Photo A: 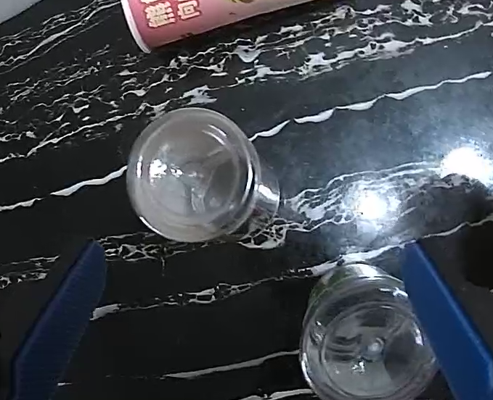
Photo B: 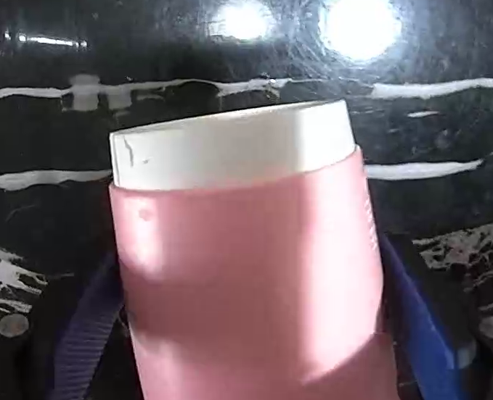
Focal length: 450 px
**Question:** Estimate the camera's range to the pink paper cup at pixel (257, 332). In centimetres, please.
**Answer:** 8.8 cm

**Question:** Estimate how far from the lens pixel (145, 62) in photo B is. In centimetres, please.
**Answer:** 14.5 cm

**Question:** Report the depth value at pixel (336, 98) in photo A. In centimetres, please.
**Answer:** 31.1 cm

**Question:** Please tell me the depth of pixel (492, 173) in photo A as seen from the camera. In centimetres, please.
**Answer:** 28.7 cm

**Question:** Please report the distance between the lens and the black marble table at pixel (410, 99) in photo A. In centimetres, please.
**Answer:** 30.1 cm

